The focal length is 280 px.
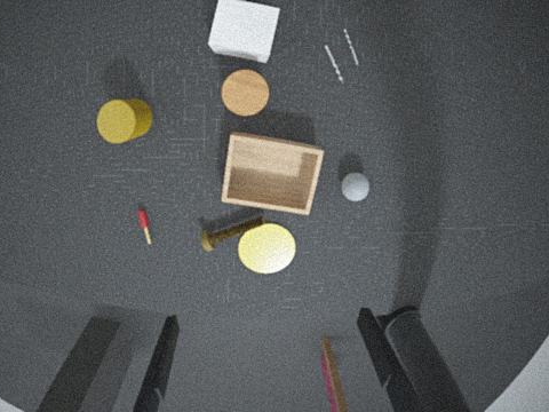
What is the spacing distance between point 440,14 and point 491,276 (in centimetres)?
57.0

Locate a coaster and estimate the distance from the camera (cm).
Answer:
[267,248], 42.7 cm

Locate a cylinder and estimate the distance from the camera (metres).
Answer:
(245, 92), 0.282 metres

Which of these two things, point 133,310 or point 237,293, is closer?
point 237,293

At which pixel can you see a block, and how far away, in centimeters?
[244,30], 26.4 centimeters

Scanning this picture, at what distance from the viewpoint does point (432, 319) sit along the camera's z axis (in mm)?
1710

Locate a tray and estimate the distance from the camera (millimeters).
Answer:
[271,173], 385 millimeters

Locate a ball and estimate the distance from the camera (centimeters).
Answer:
[355,187], 36.6 centimeters

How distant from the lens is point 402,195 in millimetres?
418

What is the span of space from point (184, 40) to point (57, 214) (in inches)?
14.30

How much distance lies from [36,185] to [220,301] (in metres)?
0.40

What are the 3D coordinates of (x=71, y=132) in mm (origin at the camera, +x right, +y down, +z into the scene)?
(-310, -117, 334)

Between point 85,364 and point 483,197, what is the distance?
1.86 metres

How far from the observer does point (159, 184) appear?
380mm

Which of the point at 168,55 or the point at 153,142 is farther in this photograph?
the point at 153,142

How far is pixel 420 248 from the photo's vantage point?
46.1 centimetres

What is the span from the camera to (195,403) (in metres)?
1.90

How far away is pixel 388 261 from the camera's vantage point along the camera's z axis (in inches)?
18.22

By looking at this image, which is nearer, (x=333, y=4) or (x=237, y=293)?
(x=333, y=4)

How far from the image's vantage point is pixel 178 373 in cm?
172.1

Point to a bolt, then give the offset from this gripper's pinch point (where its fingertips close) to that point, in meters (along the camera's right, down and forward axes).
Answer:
[222, 235], offset (-0.074, -0.010, 0.277)

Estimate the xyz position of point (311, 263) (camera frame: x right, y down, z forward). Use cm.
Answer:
(6.3, 9.5, 44.9)

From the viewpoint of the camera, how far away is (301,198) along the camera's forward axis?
0.40 metres
